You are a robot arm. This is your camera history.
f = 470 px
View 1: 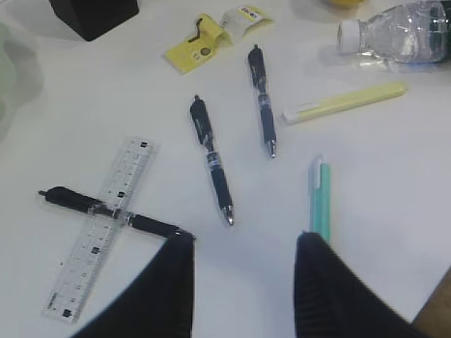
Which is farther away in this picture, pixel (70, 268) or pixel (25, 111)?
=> Pixel (25, 111).
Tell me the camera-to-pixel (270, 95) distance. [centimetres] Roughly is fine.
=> 48 centimetres.
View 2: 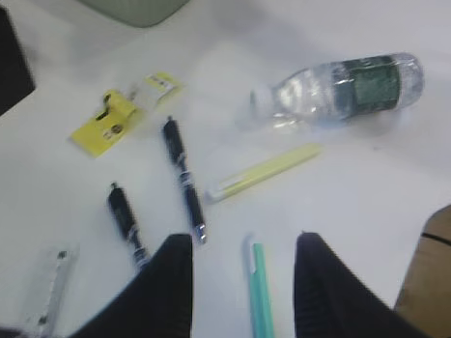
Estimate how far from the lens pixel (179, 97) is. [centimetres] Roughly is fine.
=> 52 centimetres.
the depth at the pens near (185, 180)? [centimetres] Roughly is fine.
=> 45 centimetres.
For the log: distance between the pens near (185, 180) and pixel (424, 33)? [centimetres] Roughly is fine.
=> 37 centimetres.
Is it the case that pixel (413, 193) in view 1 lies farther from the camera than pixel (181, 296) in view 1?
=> Yep.
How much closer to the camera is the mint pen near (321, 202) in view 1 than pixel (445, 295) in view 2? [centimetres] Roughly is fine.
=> 75 centimetres.
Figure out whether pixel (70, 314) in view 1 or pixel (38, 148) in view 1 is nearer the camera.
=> Pixel (70, 314) in view 1.
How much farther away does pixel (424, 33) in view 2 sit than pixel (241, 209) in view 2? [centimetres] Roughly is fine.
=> 15 centimetres.
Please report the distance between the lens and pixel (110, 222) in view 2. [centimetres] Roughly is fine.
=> 44 centimetres.
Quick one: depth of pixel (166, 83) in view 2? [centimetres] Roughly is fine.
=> 52 centimetres.
